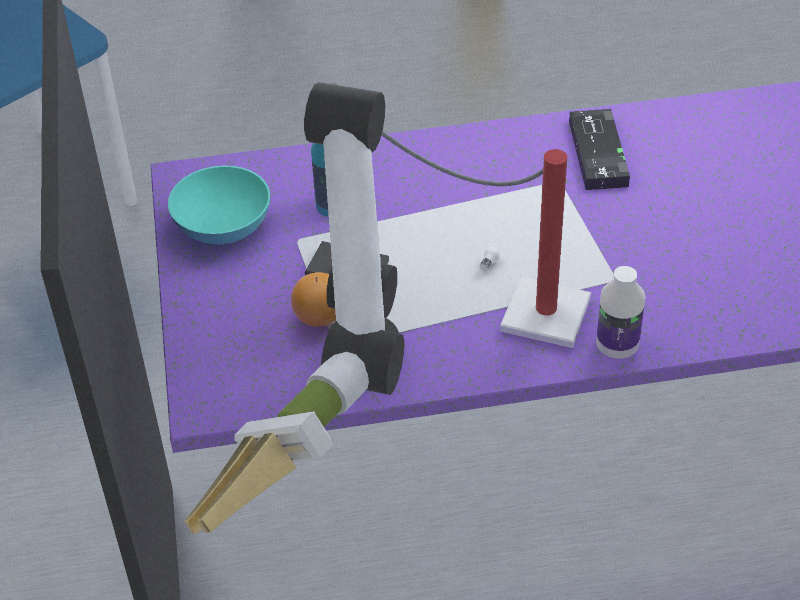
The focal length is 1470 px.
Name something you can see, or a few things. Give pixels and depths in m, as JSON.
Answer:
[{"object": "box", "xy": [599, 149], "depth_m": 2.249}, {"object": "bottle", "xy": [620, 314], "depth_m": 1.919}]

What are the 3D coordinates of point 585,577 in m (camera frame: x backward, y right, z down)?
(-2.709, 0.341, 0.510)

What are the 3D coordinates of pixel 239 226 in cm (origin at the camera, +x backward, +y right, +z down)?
(-217.8, -23.7, -10.9)

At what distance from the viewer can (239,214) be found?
86.46 inches

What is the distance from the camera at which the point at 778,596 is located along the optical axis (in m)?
2.670

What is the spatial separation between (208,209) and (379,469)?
0.873 metres

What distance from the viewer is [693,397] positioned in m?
3.004

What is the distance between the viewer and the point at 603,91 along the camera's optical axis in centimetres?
371.8

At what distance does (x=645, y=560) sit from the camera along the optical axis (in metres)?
2.732

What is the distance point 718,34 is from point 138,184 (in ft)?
5.124

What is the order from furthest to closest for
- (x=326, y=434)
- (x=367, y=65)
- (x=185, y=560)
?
1. (x=367, y=65)
2. (x=185, y=560)
3. (x=326, y=434)

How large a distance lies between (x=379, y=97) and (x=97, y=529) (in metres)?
1.440

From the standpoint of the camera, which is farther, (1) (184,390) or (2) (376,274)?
(1) (184,390)

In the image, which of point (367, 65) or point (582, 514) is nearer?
point (582, 514)

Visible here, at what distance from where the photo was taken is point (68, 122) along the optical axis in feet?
6.390

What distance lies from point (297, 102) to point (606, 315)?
1.934m

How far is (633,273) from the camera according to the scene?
6.256 feet

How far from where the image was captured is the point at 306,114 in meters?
1.658
